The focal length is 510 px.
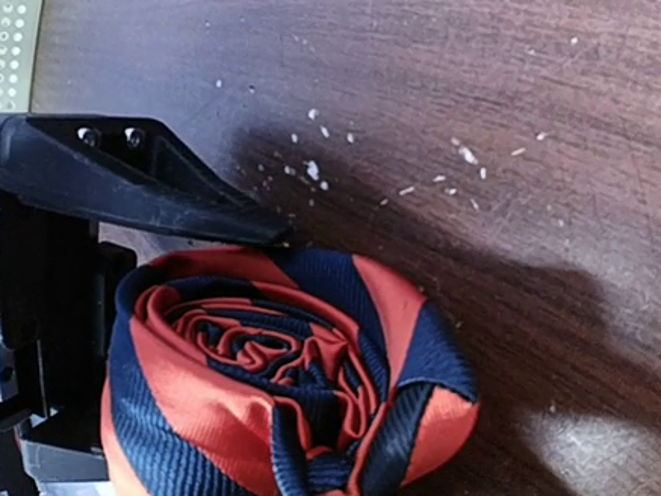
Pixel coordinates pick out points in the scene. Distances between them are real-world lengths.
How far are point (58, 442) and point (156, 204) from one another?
0.089 metres

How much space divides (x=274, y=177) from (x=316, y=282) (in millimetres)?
50

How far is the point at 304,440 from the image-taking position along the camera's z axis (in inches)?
3.13

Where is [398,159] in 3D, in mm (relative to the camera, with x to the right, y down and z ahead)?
(16, -20, 117)

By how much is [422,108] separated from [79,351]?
0.482 feet

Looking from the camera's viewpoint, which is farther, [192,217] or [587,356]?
[192,217]

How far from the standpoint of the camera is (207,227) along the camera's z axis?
12.1cm

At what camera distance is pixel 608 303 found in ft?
0.272

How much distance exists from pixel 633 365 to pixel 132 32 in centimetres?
25.8

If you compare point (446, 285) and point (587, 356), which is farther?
point (446, 285)

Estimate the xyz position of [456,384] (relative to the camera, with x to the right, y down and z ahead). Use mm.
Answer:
(19, 21, 75)

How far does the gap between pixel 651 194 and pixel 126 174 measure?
0.114 metres

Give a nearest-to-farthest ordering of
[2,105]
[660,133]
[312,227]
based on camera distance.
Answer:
[660,133] < [312,227] < [2,105]

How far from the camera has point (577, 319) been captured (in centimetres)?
8.8

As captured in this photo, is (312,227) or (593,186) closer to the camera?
(593,186)

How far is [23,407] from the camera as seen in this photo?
15.5cm

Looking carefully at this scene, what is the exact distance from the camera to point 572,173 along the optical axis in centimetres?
8.6

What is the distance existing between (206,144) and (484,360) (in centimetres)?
12.6

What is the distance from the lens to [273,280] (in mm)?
117

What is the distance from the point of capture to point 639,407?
7.9cm

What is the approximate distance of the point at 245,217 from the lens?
12.4 centimetres

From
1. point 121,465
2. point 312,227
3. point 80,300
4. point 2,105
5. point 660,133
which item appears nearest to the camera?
point 660,133

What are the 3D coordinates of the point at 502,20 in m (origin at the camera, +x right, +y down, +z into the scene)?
(0.035, -0.046, 0.093)
